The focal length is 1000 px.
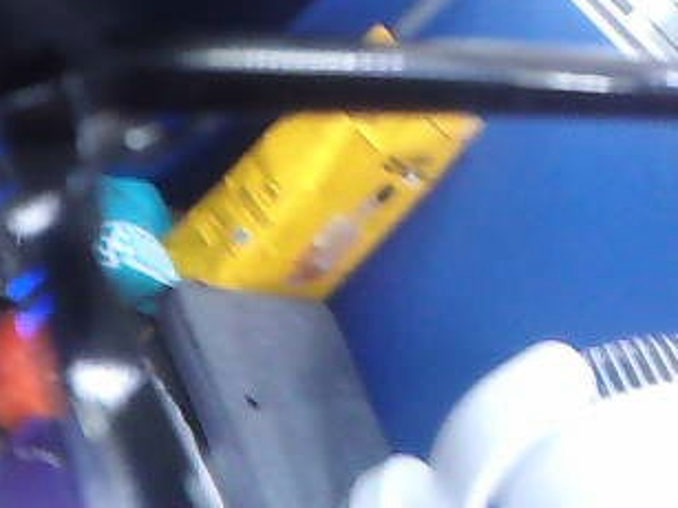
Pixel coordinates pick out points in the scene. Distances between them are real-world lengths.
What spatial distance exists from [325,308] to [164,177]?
0.20m

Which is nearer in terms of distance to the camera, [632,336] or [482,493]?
[482,493]

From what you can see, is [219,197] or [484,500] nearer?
[484,500]

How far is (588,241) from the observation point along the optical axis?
0.88 meters

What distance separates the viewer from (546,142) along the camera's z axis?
0.91 m

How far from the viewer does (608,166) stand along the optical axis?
88.2 cm

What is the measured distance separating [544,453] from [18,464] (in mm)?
339

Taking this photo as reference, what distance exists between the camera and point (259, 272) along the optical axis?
86.1cm

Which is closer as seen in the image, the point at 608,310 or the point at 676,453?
the point at 676,453

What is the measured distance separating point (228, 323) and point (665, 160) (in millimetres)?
396

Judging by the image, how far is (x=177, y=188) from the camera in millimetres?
947

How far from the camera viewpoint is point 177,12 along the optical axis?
1.692 ft

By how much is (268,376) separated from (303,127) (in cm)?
21.8

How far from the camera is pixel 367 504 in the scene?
748 millimetres

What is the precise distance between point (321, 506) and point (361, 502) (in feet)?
0.11

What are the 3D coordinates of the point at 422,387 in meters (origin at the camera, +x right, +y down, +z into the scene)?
(0.075, 0.121, 0.928)

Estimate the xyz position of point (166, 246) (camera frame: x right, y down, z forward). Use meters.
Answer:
(-0.153, -0.007, 0.879)

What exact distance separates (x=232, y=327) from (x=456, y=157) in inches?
12.02

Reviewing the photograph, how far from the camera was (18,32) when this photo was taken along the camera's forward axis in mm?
458

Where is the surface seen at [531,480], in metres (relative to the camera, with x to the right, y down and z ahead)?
(0.127, 0.150, 0.692)

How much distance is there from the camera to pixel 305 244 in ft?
2.83
